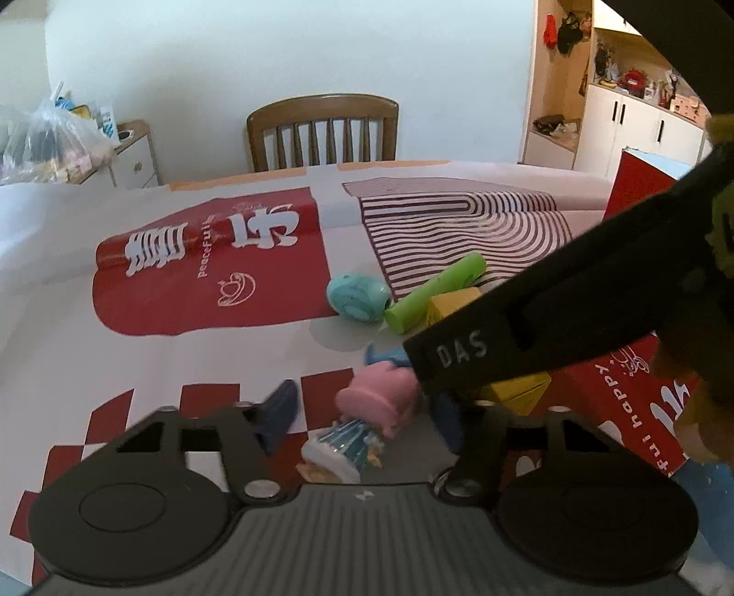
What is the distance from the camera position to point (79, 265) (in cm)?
25.1

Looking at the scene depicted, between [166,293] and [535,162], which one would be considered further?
[535,162]

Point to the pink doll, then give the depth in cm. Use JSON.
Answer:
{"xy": [367, 413], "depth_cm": 12.5}

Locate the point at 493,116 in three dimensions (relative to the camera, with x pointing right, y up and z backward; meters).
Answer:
(0.470, 0.682, -1.036)

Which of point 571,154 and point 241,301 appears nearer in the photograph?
point 241,301

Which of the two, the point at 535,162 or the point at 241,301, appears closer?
the point at 241,301

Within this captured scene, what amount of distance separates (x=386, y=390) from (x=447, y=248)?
0.168 metres

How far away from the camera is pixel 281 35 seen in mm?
743

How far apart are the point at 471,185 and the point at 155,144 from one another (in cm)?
98.5

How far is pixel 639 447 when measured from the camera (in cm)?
12.2

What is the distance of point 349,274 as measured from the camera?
0.695ft

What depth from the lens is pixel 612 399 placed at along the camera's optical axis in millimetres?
148

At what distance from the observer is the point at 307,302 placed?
222mm

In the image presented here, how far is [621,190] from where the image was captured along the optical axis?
21.4cm

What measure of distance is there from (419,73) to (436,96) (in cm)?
9.9

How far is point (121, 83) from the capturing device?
67.9cm

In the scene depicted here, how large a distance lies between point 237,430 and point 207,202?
0.331m

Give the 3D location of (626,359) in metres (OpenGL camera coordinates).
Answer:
(0.173, -0.035, -0.175)
